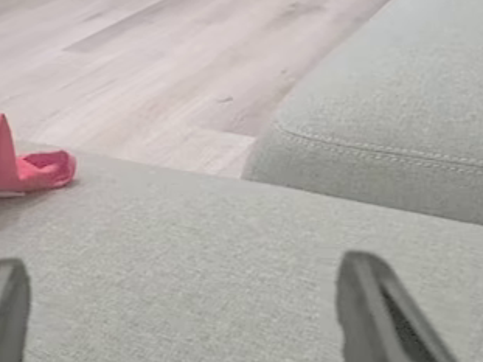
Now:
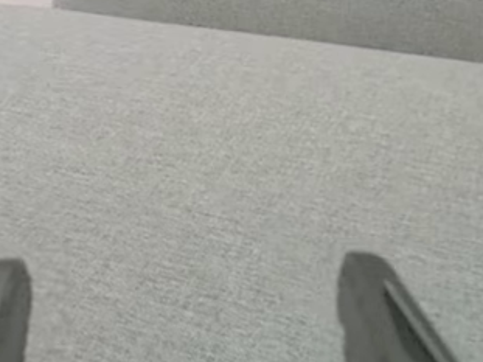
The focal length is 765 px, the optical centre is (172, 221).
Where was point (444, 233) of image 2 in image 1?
out of view
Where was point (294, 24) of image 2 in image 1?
[471, 206]
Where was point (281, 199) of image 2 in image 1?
out of view
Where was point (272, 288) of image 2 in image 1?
out of view
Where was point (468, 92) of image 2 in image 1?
out of view
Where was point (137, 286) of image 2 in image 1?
out of view
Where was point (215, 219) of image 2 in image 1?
out of view
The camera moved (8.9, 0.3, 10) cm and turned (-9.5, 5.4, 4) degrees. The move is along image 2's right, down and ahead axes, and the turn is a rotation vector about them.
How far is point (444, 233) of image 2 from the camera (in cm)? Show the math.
Same point in image 1: out of view, so can't triangulate
Depth ≈ 21.8 cm
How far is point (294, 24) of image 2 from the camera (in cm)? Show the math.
Same point in image 1: (471, 206)
Lens distortion: small
Corrected for the turn = (471, 206) rotated by (9.5, -5.4, -4) degrees = (389, 62)
Parallax in x = 389 - 294 = 95 px
Pixels from centre = 389 - 172 = 217 px
Depth = (focal length × move right - pixels from centre × move ahead) / parallax = (765 × 8.9 - 217 × 10) / 95 = (6808.5 - 2170) / 95 = 4638.5 / 95 = 48.8 cm
